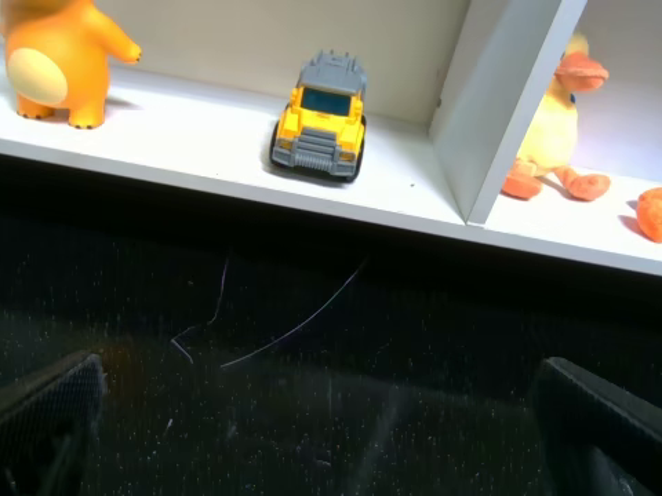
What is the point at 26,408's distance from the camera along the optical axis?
0.070 m

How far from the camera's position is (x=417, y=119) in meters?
0.459

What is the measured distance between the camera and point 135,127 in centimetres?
32.7

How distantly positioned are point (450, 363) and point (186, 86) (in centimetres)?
34.3

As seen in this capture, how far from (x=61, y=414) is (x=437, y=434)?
246 mm

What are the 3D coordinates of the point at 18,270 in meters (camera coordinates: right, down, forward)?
(-0.234, 0.017, 0.314)

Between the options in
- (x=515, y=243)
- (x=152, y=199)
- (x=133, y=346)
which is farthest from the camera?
(x=152, y=199)

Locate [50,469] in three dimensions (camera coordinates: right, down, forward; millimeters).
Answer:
(-52, 41, 77)

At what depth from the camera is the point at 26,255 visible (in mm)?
330

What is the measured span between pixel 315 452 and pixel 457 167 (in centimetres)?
22.3

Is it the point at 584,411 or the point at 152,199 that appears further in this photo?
the point at 152,199

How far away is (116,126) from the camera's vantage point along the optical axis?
1.058 feet

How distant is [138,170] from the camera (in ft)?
0.937

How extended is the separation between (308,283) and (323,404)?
12.2 cm

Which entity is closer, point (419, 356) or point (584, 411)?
point (584, 411)

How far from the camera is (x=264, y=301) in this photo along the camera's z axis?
34.7 centimetres

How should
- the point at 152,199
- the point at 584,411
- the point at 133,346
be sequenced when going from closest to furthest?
the point at 584,411 < the point at 133,346 < the point at 152,199

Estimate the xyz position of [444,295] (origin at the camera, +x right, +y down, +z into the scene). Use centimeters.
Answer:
(10.0, 4.2, 40.6)

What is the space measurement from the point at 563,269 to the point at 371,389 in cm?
29.4

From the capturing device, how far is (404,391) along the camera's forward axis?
30.1 cm

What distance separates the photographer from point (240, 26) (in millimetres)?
412

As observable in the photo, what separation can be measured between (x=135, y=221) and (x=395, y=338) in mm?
252

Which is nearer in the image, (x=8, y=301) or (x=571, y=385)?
(x=571, y=385)
